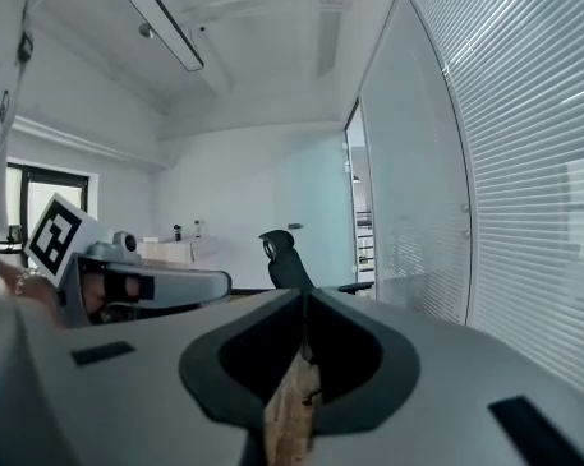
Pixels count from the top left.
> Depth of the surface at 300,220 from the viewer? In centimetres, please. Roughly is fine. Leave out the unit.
270
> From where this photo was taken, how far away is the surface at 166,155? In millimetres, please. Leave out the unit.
2810
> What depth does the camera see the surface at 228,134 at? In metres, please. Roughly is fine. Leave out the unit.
2.67
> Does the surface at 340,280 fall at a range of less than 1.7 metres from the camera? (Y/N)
N
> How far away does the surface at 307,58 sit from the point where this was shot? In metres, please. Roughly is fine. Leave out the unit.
2.01
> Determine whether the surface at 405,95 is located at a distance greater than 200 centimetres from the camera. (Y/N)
N
